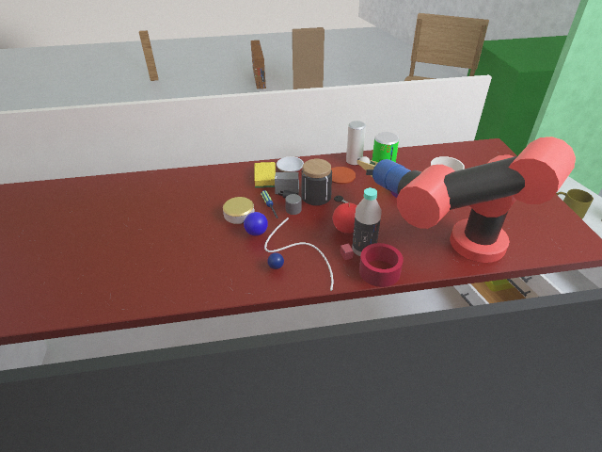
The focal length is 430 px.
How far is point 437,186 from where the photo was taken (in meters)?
0.910

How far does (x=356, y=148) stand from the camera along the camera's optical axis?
53.19 inches

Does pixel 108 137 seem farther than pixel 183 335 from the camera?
No

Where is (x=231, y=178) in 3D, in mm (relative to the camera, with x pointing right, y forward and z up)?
(-215, 1348, 148)

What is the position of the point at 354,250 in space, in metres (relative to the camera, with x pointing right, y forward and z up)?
(0.133, 1.086, -0.060)

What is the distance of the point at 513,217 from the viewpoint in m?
1.188

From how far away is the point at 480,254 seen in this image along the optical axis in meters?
1.042

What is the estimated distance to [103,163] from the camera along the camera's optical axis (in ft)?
5.004

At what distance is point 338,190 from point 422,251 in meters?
0.329

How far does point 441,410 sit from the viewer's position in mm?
828

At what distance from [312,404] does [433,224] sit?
446 mm

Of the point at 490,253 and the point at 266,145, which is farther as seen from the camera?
the point at 266,145

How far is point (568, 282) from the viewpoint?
5.655 feet

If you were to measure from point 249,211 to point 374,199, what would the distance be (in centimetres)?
35.9

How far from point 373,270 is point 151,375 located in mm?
537

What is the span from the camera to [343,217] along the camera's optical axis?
109.9 centimetres

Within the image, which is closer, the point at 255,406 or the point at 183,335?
the point at 255,406

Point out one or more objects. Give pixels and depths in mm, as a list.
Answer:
- coaster [342,175]: 1346 mm
- can [237,209]: 1173 mm
